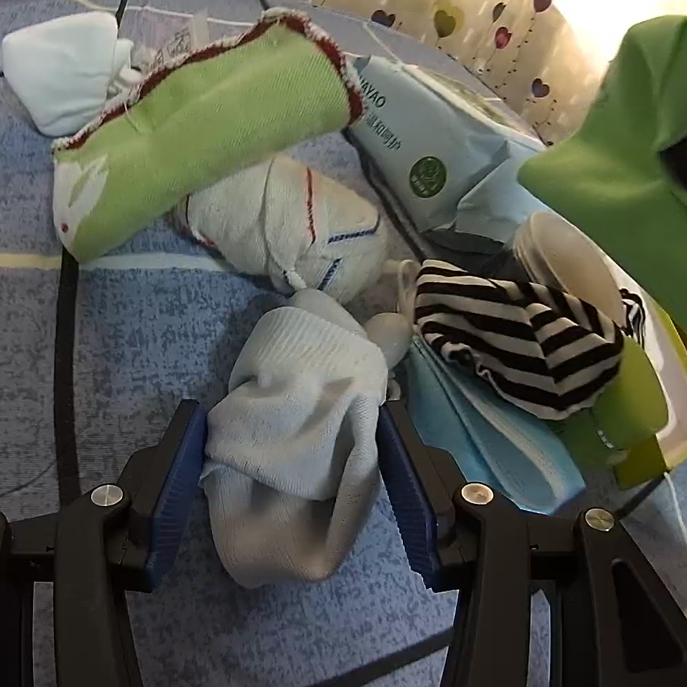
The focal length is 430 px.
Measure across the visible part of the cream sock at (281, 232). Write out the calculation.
Real size ≈ 4.4 cm
Opposite edges: (258, 276), (315, 169)
Size in the image = √((315 − 258)² + (276 − 169)²) = 121 px
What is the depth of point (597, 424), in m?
0.13
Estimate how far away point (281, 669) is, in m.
0.09
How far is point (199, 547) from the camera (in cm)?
10.6
